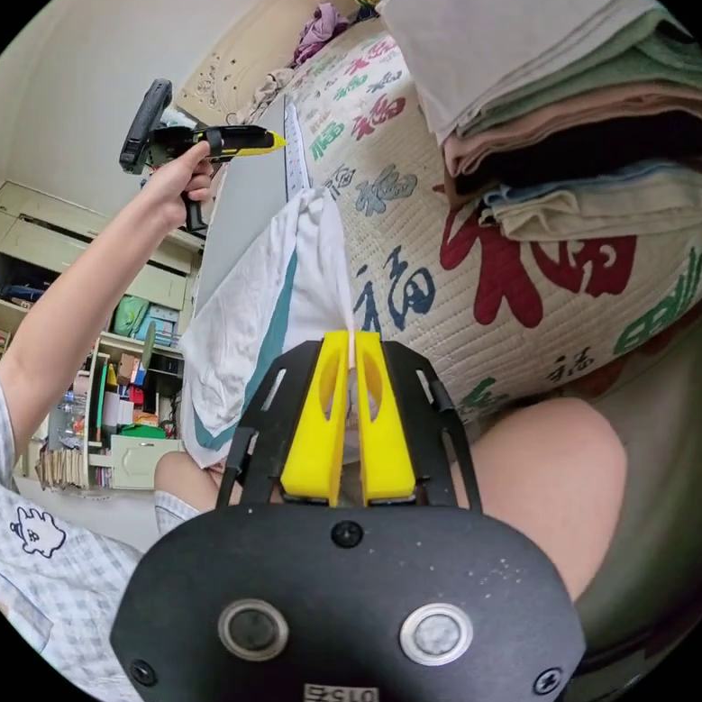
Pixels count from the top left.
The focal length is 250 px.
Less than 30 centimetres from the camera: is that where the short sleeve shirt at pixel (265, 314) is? no
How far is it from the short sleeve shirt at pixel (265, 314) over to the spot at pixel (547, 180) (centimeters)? It comes to 43.0 centimetres.
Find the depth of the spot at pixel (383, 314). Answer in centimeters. 29.4 centimetres from the camera.
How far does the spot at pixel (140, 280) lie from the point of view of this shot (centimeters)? Its depth is about 229.8 centimetres.
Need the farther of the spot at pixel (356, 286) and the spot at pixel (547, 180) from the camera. The spot at pixel (356, 286) sits farther back.
